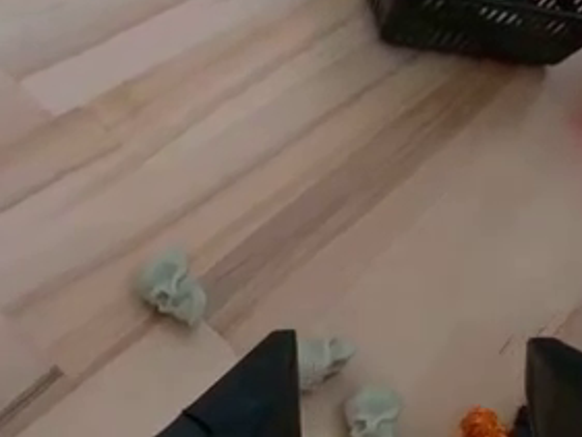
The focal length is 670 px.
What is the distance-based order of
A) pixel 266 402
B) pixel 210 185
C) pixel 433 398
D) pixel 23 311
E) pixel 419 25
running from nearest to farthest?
pixel 266 402
pixel 23 311
pixel 433 398
pixel 210 185
pixel 419 25

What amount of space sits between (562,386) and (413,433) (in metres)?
0.197

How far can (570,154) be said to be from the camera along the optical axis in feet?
1.281

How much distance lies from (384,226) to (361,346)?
6.5 centimetres

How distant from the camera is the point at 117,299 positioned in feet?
0.877

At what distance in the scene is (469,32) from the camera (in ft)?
1.254

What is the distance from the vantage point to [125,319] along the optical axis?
0.866ft

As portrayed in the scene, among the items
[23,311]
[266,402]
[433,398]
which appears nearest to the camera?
[266,402]

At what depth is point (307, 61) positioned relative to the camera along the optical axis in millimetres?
363

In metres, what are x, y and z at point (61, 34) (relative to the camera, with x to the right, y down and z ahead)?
(-0.102, -0.083, 0.325)

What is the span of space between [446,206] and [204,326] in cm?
14.2

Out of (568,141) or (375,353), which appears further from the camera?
(568,141)

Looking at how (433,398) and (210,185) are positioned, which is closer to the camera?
(433,398)

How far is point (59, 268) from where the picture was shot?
0.879ft

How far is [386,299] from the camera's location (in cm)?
30.2

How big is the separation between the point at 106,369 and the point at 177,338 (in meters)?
0.028

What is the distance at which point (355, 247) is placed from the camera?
1.020 feet

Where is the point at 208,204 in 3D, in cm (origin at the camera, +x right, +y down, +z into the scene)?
(-3.5, -0.6, 30.1)

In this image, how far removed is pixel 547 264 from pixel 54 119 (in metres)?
0.246

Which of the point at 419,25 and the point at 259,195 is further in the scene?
the point at 419,25

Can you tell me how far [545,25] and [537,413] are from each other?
336mm

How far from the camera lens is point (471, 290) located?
317 mm

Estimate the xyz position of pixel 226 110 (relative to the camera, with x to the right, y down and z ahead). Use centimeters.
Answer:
(-2.9, -5.1, 33.0)
